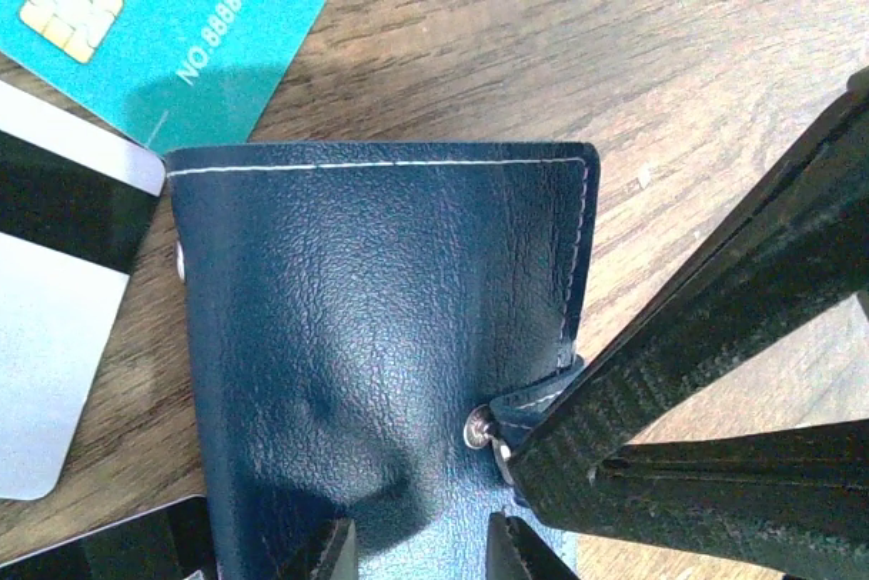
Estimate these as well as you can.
Input: Is the teal rectangular plastic card at <176, 72> sitting left or right of the fingertips? Answer in a sentence.
Output: In this image, the teal rectangular plastic card at <176, 72> sits on the gripper's left.
Input: Determine the lateral and vertical displacement of the end effector required to align it with the dark blue wallet-like card holder at <381, 289> in the gripper's frame. Answer in cm. A rough figure will do. Answer in a sentence.
Output: Lining up the fingers on the dark blue wallet-like card holder at <381, 289> means moving them 1 cm left and 4 cm up.
Input: After a 5 cm push forward along its pointing axis, is the end effector still shy of the teal rectangular plastic card at <176, 72>?
Output: no
Input: Quick one: depth of the dark blue wallet-like card holder at <381, 289>? Answer in cm. A rough figure will do. Answer in a sentence.
Output: In this image, the depth of the dark blue wallet-like card holder at <381, 289> is roughly 9 cm.
